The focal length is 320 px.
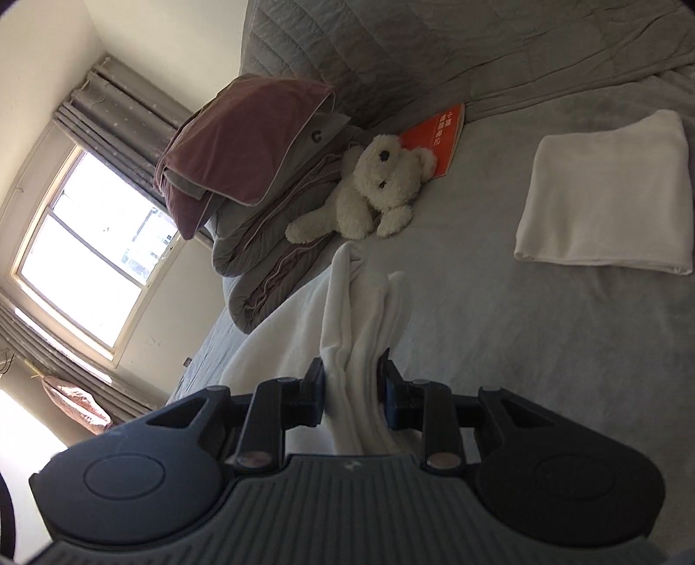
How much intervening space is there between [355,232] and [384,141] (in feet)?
0.61

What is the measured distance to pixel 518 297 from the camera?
0.940 feet

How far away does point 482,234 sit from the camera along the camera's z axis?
371mm

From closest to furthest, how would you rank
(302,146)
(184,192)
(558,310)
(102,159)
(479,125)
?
(558,310), (479,125), (184,192), (302,146), (102,159)

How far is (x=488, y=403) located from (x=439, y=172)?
52.6cm

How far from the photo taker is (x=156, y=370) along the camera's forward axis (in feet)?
7.85

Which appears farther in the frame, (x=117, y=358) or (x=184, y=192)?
(x=117, y=358)

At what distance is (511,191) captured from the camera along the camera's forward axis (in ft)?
1.18

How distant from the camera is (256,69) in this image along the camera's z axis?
1.04 m

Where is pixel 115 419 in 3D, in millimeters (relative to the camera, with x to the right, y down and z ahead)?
(-1960, 1095, 2009)

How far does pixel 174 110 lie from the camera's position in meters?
2.02

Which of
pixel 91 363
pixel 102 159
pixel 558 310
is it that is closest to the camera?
pixel 558 310

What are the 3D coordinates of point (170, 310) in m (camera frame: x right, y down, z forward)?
(-1.484, 0.181, 2.391)

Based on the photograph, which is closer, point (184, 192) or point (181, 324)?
point (184, 192)

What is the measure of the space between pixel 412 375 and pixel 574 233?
22.6cm

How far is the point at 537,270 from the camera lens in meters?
0.28

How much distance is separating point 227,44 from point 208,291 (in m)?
1.93

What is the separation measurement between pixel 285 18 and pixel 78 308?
2821mm

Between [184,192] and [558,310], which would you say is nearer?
[558,310]

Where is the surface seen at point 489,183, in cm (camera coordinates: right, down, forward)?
(19.6, -14.7, 40.4)

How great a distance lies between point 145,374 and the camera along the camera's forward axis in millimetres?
2352

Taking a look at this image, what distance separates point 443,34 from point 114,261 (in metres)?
2.83

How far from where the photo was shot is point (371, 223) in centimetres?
61.8
